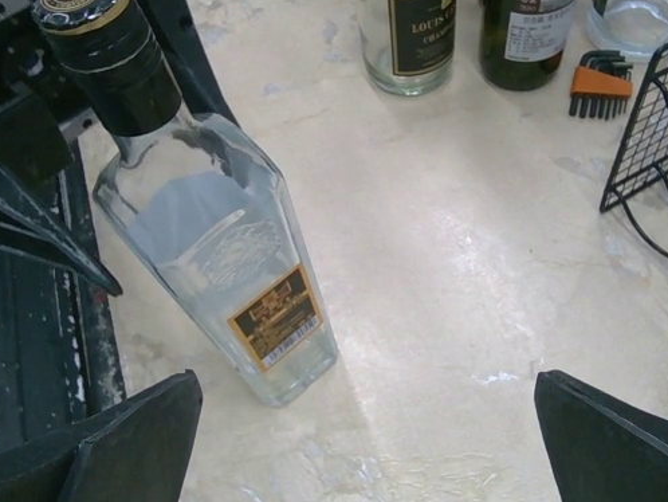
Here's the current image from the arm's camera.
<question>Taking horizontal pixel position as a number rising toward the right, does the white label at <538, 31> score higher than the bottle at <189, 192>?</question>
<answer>yes</answer>
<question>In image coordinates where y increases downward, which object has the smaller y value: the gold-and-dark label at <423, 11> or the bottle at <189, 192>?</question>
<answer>the gold-and-dark label</answer>
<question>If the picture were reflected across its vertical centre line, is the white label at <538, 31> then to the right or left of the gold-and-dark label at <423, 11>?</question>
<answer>left</answer>
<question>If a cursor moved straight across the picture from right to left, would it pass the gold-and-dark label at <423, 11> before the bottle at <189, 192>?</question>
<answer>yes</answer>
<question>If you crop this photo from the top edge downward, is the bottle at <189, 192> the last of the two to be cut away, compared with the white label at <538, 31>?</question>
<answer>yes</answer>
